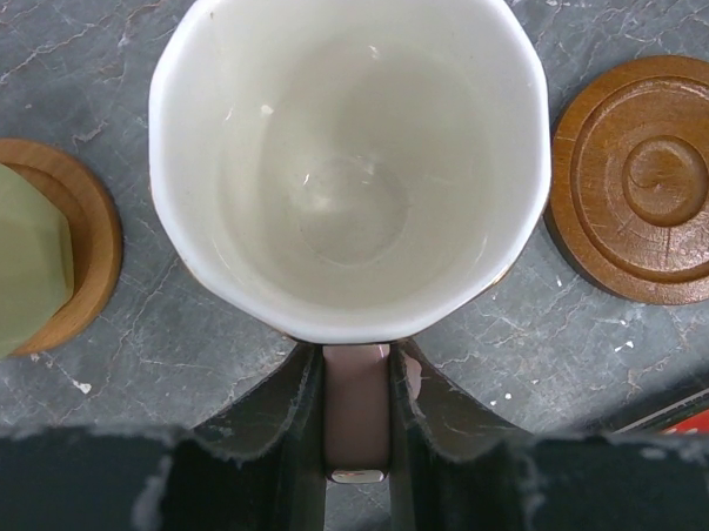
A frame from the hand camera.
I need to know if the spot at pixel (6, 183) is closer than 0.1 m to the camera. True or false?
False.

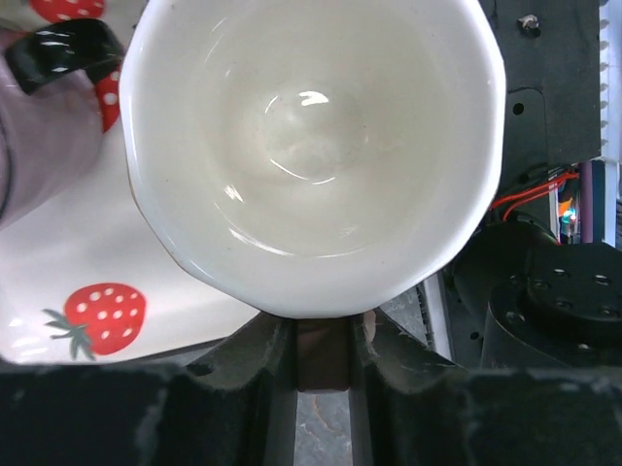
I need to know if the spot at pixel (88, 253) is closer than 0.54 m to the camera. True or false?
True.

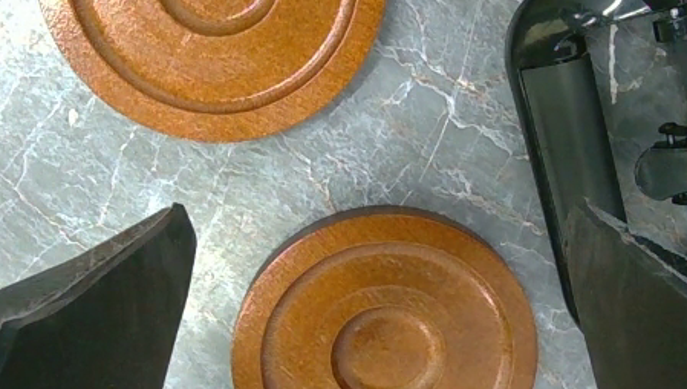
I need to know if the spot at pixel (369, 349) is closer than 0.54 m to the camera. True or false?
True.

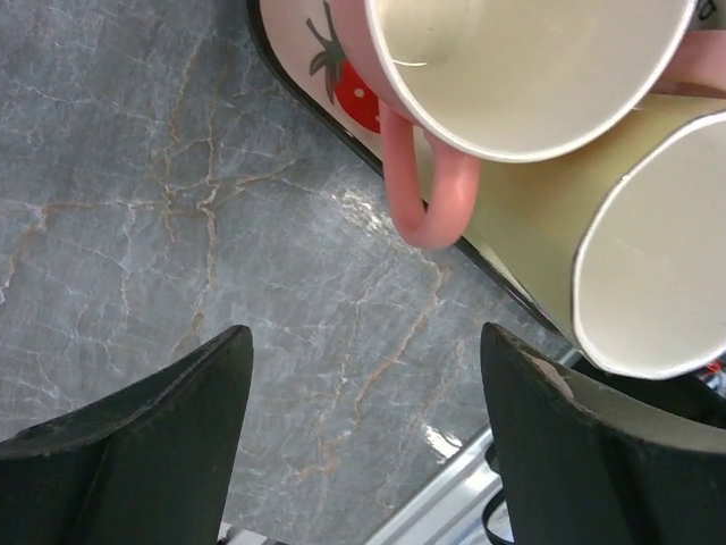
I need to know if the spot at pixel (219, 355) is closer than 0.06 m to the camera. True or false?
False.

